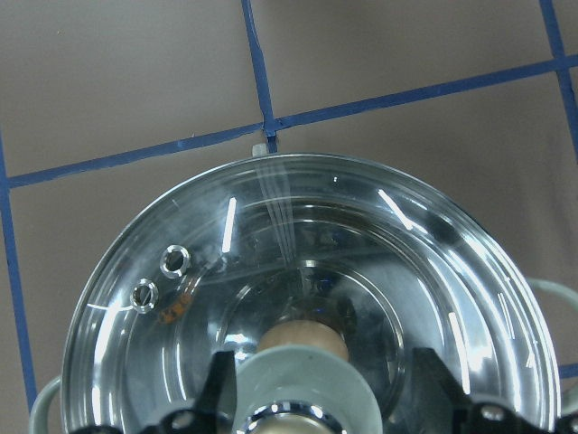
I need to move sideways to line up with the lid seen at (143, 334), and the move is 3.8 inches to the left.
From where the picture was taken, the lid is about 9.2 inches away.
